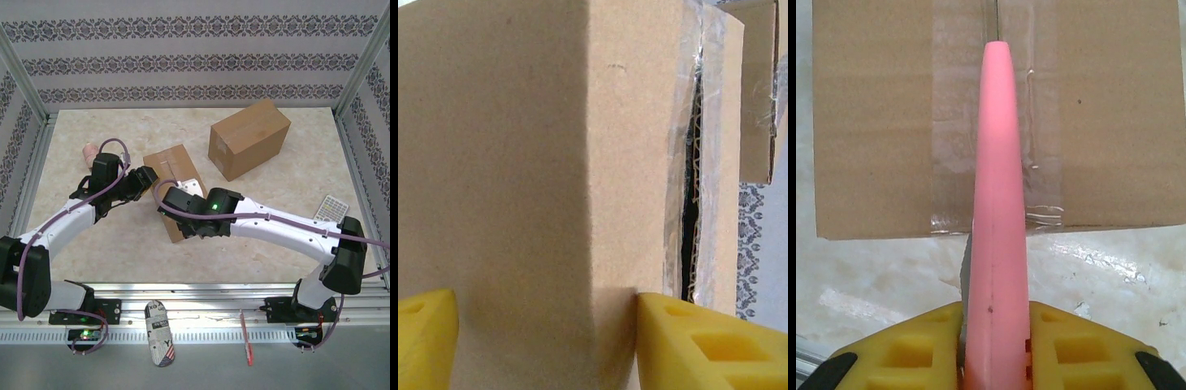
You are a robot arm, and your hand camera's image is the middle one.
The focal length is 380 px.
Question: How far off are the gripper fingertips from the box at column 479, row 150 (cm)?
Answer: 4.3

